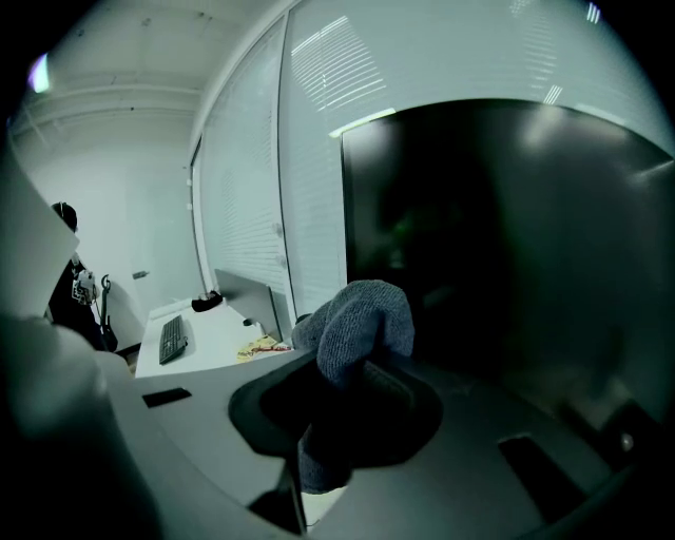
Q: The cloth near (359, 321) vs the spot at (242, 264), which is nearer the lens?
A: the cloth near (359, 321)
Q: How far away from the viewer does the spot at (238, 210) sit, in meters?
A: 0.640 m
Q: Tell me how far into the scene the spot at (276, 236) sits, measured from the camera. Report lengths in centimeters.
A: 49.6 cm
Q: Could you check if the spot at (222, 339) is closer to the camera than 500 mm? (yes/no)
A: no
